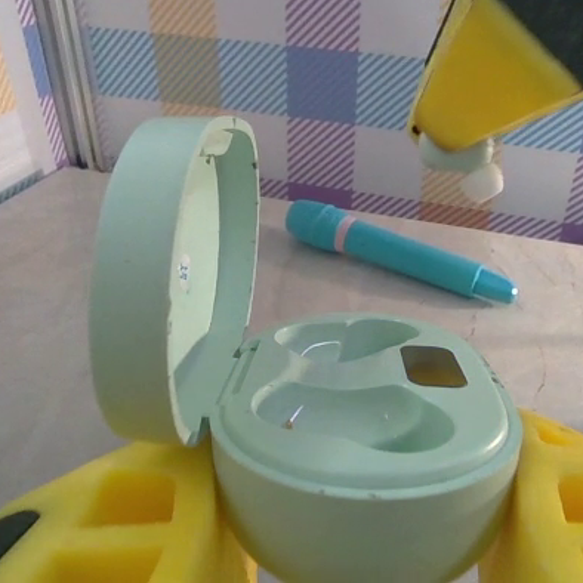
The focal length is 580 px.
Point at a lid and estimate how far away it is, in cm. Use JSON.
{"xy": [175, 241], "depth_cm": 5.7}
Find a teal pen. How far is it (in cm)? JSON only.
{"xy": [323, 227], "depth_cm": 57.4}
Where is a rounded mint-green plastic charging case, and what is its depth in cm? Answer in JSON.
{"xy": [406, 472], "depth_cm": 5.8}
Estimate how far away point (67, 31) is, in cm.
71.8
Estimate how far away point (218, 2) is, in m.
0.680
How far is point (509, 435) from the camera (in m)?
0.069
